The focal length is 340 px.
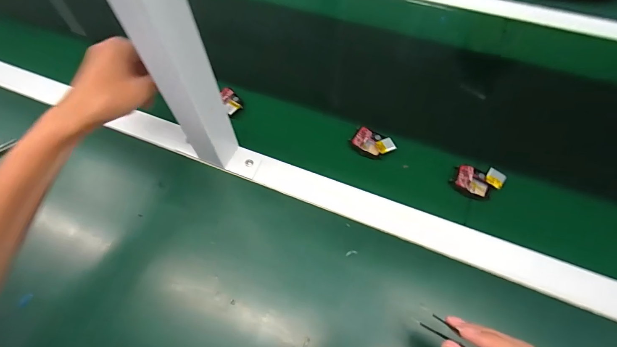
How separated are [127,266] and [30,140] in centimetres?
29.3

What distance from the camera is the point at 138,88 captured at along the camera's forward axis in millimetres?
357

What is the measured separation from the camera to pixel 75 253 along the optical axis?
40.7 centimetres

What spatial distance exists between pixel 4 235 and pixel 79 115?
121mm

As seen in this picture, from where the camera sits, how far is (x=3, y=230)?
281mm

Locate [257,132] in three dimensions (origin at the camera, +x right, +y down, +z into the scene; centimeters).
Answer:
(-7.8, -6.3, 51.2)

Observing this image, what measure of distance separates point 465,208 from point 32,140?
0.454 m

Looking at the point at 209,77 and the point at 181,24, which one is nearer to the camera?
the point at 181,24

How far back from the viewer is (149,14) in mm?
245

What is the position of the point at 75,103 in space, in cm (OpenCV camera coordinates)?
(-22.3, -6.7, 31.5)

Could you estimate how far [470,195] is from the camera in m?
0.414

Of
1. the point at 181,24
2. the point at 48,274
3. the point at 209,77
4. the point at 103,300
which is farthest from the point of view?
the point at 103,300

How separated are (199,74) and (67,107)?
0.129 meters

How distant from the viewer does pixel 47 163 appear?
0.302 metres

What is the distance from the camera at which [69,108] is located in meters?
0.311

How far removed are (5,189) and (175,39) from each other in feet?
0.632

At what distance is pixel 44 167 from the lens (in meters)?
0.301

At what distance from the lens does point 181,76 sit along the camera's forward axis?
29.7 centimetres

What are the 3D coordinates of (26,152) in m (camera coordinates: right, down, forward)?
(-0.245, -0.019, 0.285)

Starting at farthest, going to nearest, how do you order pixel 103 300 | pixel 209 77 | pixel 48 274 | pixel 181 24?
pixel 103 300
pixel 48 274
pixel 209 77
pixel 181 24

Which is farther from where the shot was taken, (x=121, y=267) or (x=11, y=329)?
(x=121, y=267)

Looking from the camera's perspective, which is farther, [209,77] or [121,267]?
[121,267]

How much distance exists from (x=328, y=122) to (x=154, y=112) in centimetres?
26.1
